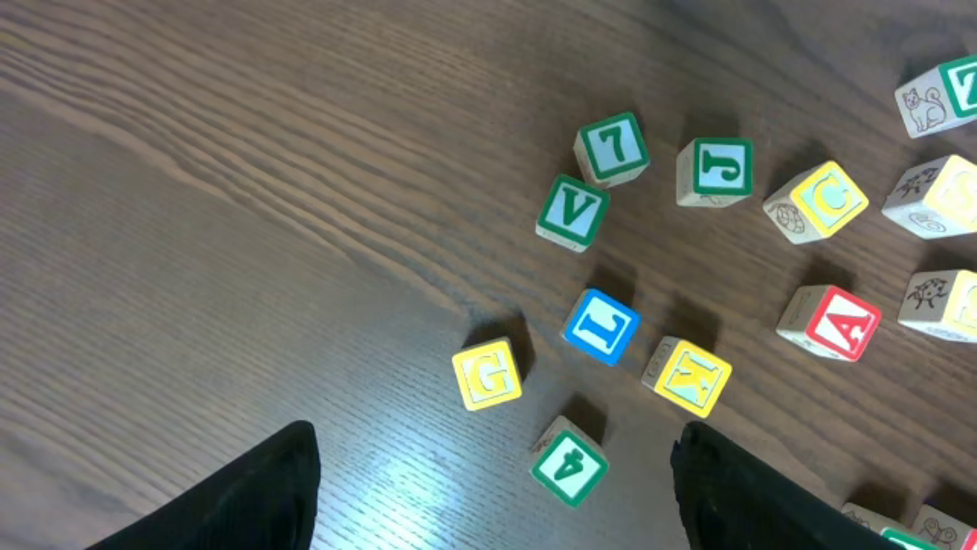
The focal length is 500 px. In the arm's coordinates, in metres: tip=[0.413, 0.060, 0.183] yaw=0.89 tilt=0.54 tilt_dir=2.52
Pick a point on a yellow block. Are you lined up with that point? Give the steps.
Yellow block: pixel (486, 372)
Where the gripper would land: (500, 368)
Gap right in the picture ≈ -0.007 m
Gap up in the picture ≈ -0.002 m
Picture right, in the arm's axes = (cos(yaw), sin(yaw)) = (cos(0.89), sin(0.89)) = (0.629, 0.777)
Picture up, in the arm's axes = (-sin(yaw), cos(yaw)) = (-0.777, 0.629)
Move = gap right × picture right + gap up × picture up = -0.007 × (0.629, 0.777) + (-0.002) × (-0.777, 0.629) = (-0.003, -0.007) m
Target = tip + move = (0.413, 0.060) + (-0.003, -0.007) = (0.410, 0.053) m
Length of the move = √((-0.003)² + (-0.007)²) = 0.008 m
Lined up (within 0.02 m)? 0.008 < 0.02, so yes
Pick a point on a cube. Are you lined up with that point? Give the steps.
Cube: pixel (608, 145)
Where the gripper would land: (500, 368)
Gap right in the picture ≈ 0.055 m
Gap up in the picture ≈ 0.114 m
Picture right, in the arm's axes = (cos(yaw), sin(yaw)) = (cos(0.89), sin(0.89)) = (0.629, 0.777)
Picture up, in the arm's axes = (-sin(yaw), cos(yaw)) = (-0.777, 0.629)
Move = gap right × picture right + gap up × picture up = 0.055 × (0.629, 0.777) + 0.114 × (-0.777, 0.629) = (-0.054, 0.114) m
Target = tip + move = (0.413, 0.060) + (-0.054, 0.114) = (0.359, 0.174) m
Length of the move = √((-0.054)² + 0.114²) = 0.126 m
Lined up (within 0.02 m)? 0.126 ≥ 0.02, so no
